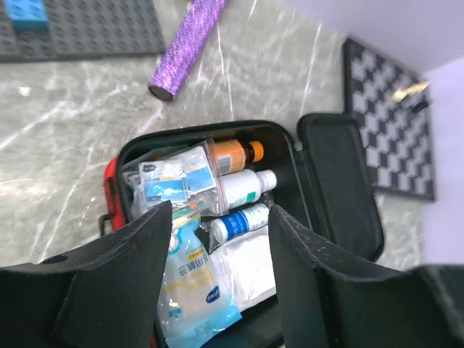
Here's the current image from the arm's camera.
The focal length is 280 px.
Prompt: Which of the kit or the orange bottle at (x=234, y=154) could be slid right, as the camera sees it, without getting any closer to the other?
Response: The kit

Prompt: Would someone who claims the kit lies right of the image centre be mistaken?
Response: No

